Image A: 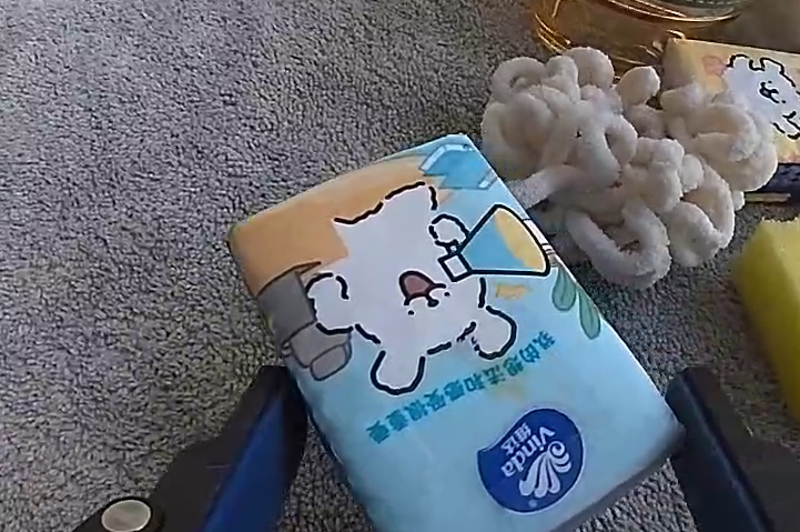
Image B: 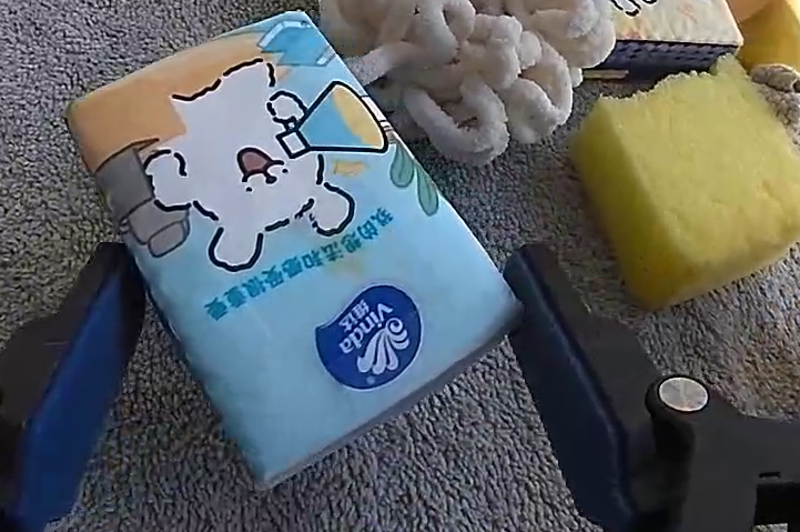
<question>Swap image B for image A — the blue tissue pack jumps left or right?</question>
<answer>right</answer>
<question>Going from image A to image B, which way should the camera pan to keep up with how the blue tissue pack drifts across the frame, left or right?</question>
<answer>left</answer>
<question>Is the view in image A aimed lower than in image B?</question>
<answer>no</answer>
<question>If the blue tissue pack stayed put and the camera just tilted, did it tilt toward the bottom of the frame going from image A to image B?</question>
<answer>yes</answer>
